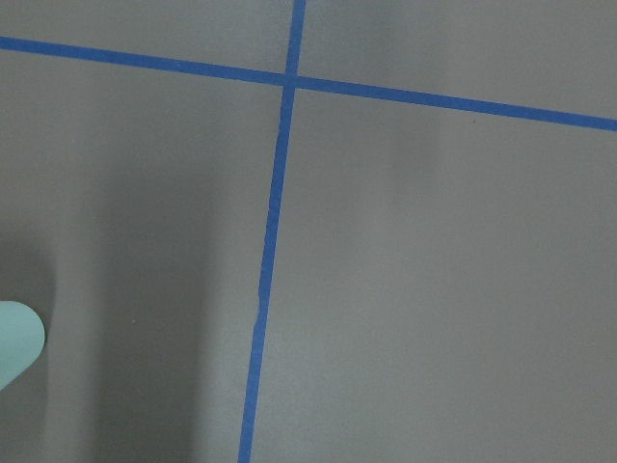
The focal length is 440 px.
As far as I can tell, the spot at (455, 144) is 38.2 centimeters from the camera.
In camera coordinates, the spot at (276, 436) has a depth of 37.7 centimeters.
Measured from the camera, the spot at (192, 164) is 37.0 centimeters away.
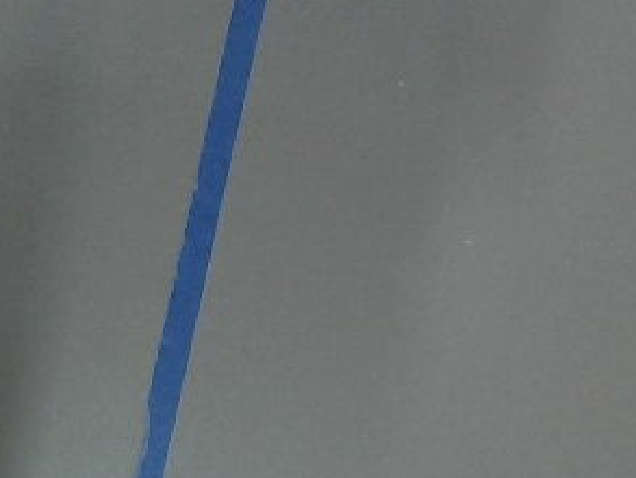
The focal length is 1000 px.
As far as I can tell, the spot at (480, 107) is 33.3 centimeters from the camera.
In camera coordinates, the spot at (587, 148) has a depth of 34.1 centimeters.
Measured from the camera, the spot at (454, 383) is 33.8 centimeters away.
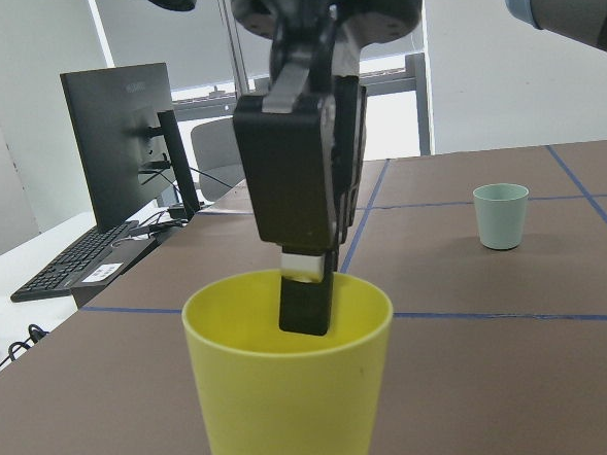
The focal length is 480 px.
As far as I can tell, the spot at (388, 240) is 81.4 centimeters from the camera.
In camera coordinates, the spot at (467, 158) has a depth of 119.6 centimeters.
Measured from the camera, the spot at (264, 267) is 78.7 centimeters away.
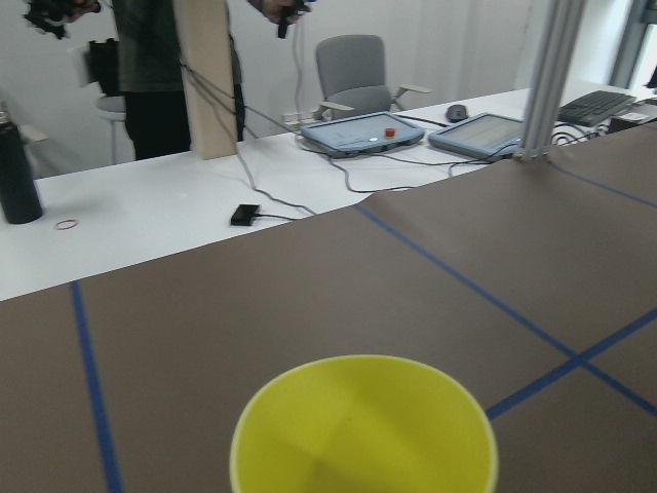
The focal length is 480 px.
As far as I can tell, the spot at (209, 198) is 100.8 centimeters from the camera.
In camera coordinates, the spot at (206, 423) has a depth of 39.6 centimeters.
Measured from the camera, the spot at (233, 396) is 42.0 centimeters away.
